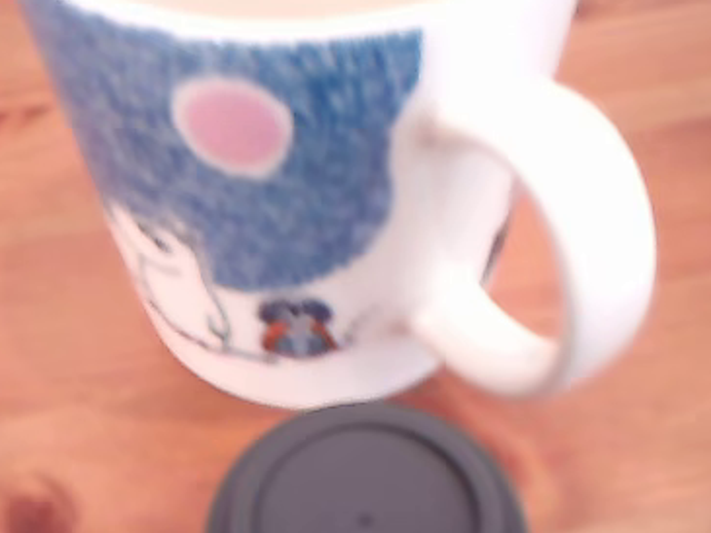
- camera range to the spot at pixel (449, 218): 126 millimetres
- viewer distance to the mug near (304, 133): 107 millimetres
- depth of the spot at pixel (283, 465): 88 millimetres
- the spot at pixel (110, 246)–the mug near (304, 133) distance: 96 millimetres
- depth reading for the spot at pixel (110, 246): 190 millimetres
- the spot at pixel (121, 450) camera distance: 155 millimetres
- distance camera to the spot at pixel (696, 286): 183 millimetres
